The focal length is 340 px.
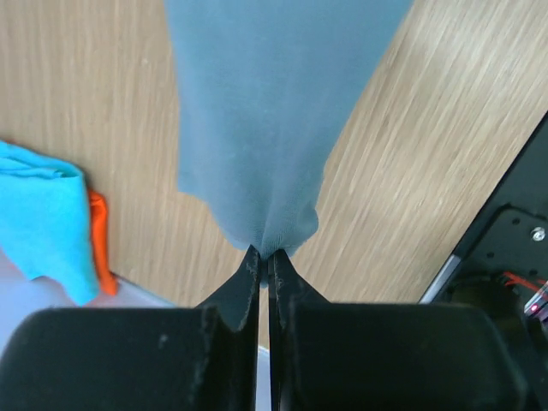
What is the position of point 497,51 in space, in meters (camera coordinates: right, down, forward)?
(0.177, -0.124, 0.264)

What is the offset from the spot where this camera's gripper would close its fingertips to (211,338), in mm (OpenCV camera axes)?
(-3, -5, -115)

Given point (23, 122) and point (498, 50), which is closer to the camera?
point (498, 50)

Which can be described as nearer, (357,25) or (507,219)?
(357,25)

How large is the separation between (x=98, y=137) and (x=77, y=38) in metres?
0.116

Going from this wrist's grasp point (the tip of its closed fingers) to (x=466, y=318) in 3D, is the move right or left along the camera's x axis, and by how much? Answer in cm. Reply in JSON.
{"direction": "right", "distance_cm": 2.3}

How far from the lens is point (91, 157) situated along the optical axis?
45.3cm

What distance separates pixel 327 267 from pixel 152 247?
25.4 centimetres

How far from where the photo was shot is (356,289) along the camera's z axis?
40.0 centimetres

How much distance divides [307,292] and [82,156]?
46.7 centimetres

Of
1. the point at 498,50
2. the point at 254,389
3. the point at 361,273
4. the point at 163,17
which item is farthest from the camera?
the point at 361,273

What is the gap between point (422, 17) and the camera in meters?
0.271

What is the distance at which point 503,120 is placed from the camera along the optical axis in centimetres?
28.2

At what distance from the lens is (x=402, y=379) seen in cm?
3.0

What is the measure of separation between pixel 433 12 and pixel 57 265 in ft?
1.832

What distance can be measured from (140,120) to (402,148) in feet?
0.976

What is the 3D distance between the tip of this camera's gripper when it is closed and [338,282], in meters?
0.277

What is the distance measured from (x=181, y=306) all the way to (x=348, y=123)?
1.214 ft

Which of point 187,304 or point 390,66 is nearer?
point 390,66

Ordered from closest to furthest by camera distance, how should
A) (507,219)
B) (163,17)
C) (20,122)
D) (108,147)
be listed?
(507,219), (163,17), (108,147), (20,122)

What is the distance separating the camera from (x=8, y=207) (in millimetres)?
485

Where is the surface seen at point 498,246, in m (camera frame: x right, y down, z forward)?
(0.217, 0.038, 0.323)

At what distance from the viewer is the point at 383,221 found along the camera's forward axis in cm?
35.4

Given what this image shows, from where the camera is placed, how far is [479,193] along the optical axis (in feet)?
1.022

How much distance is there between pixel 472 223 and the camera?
32.5cm

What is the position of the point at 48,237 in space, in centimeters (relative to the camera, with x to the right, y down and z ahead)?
(-31.6, 4.2, 46.5)

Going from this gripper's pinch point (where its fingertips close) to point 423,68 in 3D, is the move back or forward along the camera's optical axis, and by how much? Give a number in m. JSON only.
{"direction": "forward", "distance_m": 0.136}
